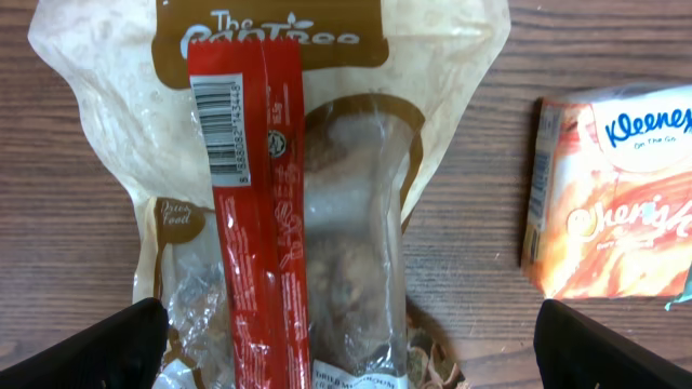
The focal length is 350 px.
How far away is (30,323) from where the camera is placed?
0.17 m

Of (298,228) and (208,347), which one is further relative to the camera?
(208,347)

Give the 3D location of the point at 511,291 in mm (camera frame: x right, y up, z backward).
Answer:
(75, -44, -159)

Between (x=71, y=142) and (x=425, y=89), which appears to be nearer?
(x=425, y=89)

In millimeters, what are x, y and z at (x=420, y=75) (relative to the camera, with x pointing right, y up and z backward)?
(22, 36, -104)

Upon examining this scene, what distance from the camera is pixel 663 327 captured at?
0.16 meters

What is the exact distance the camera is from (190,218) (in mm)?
137

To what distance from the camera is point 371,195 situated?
0.12 meters

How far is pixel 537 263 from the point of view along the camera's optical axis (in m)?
0.13

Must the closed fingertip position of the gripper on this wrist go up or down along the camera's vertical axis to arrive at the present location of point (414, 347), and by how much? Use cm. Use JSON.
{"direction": "down", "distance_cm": 2.9}

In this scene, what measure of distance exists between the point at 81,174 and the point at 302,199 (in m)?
0.10

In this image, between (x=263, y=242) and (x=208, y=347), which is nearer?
(x=263, y=242)

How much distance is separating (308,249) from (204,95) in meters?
0.06

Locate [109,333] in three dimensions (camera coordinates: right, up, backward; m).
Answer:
(-0.048, -0.028, -0.071)

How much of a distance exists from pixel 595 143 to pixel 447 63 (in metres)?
0.06

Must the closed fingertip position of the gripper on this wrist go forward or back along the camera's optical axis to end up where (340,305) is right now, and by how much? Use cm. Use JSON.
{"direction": "forward", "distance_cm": 2.8}

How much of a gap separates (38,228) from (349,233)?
138 mm

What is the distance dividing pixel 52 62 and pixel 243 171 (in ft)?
0.25

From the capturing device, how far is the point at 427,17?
0.11 m

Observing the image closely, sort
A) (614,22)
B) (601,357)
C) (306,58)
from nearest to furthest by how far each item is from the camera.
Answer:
(601,357)
(306,58)
(614,22)

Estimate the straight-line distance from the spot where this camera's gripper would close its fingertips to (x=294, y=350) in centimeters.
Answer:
3.3

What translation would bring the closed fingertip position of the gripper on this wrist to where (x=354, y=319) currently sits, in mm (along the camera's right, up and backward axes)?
(3, -10, -28)

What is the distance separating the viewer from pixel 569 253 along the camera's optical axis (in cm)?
12.5

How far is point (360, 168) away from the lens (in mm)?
118

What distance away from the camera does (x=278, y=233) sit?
10.7cm

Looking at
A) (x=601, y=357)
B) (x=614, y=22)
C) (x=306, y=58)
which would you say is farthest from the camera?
(x=614, y=22)

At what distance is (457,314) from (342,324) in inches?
2.64
